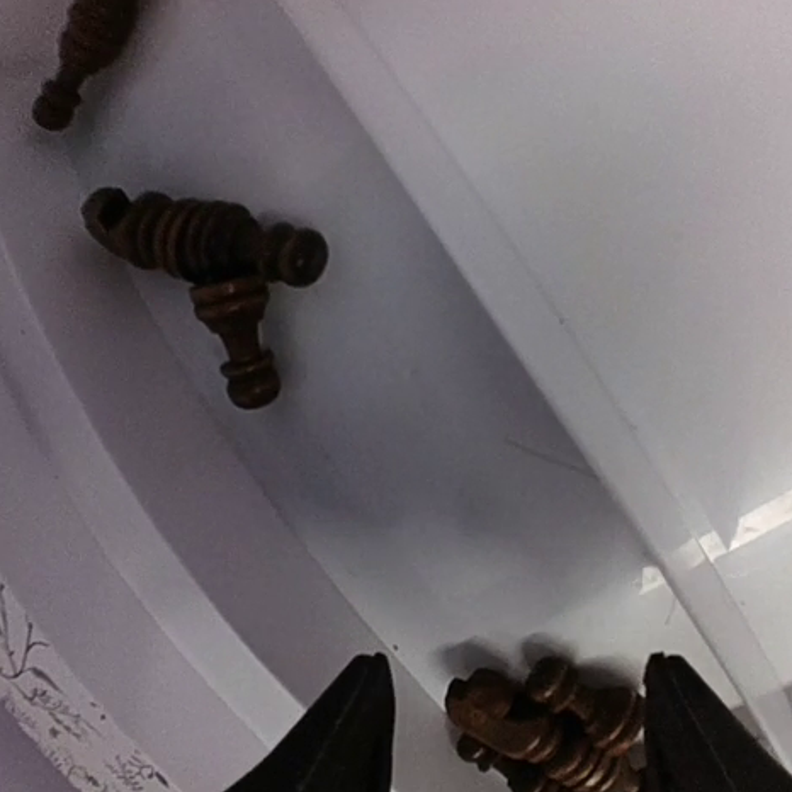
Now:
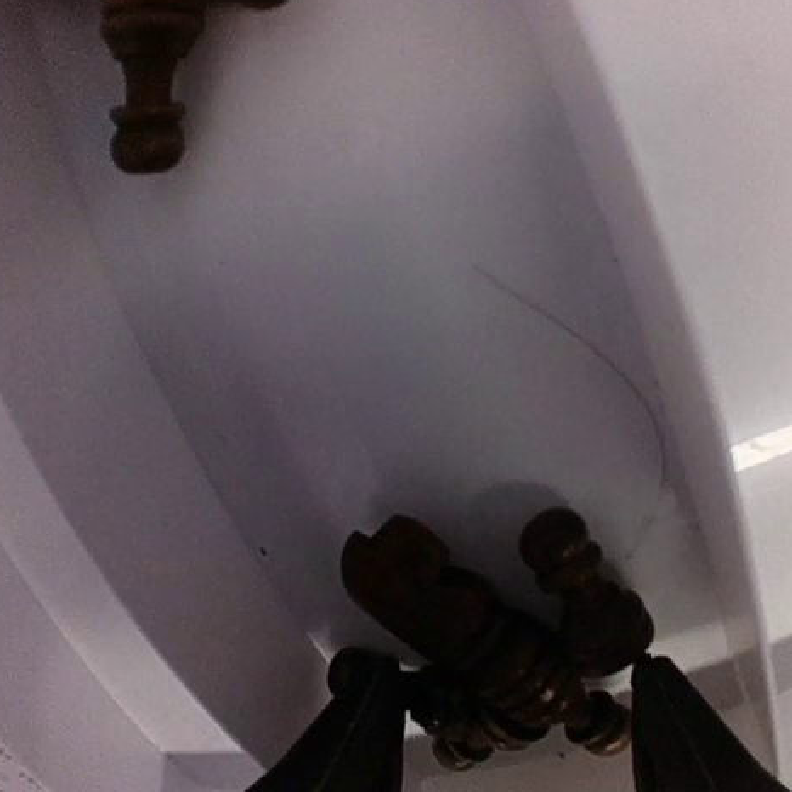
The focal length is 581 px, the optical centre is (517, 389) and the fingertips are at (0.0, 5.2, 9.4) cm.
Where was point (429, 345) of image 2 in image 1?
[487, 497]
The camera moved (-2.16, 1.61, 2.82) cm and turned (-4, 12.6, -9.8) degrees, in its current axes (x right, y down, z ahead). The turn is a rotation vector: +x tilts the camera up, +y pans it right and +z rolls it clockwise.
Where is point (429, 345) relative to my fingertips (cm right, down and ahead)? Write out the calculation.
Same point in image 1: (487, 497)
Lens distortion: small
With the camera's turn undone = (487, 497) rotated by (4, -12.6, 9.8) degrees = (342, 441)
Disparity in y = 441 - 345 = 96 px
Pixels from centre = 441 - 389 = 52 px
Depth = (focal length * move down - pixels from centre * move ahead) / disparity = (581 * 1.61 - 52 * 2.82) / 96 = (935.41 - 146.64) / 96 = 788.77 / 96 = 8.2 cm
Right of the camera = (x - centre x) * depth / focal length = (429 - 517) * 8.2 / 581 = -1.2 cm
Down from the camera = (y - centre y) * depth / focal length = (345 - 389) * 8.2 / 581 = -0.6 cm
From the fingertips = (right, down, depth) - fingertips = (-1.2, -0.6, 8.2) - (0.0, 5.2, 9.4) = (-1.2, -5.8, -1.2) cm
Between the fingers? no
